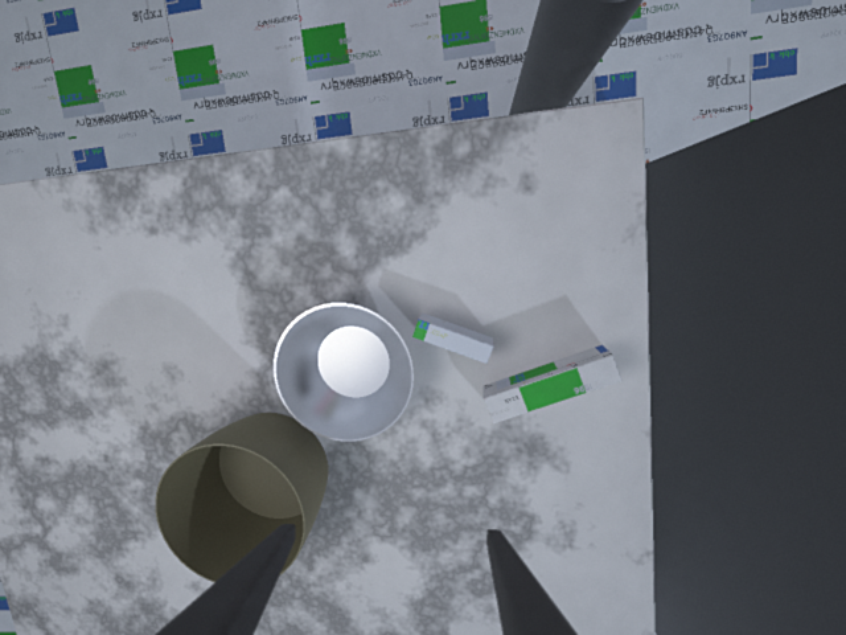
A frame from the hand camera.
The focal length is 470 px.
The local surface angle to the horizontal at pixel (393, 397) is 51 deg.
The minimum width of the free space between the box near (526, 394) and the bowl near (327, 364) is 6.5 cm.
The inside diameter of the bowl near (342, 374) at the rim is 12.8 cm.
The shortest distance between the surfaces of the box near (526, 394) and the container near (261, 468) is 17.4 cm.
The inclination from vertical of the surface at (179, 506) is 2 deg.
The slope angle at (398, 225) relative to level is 0 deg.
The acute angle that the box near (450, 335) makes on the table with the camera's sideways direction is 19 deg.
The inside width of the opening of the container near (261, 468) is 13.5 cm.
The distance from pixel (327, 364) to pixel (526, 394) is 19.7 cm.
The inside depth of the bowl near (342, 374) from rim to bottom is 3.9 cm.
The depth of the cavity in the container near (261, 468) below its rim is 8.9 cm.
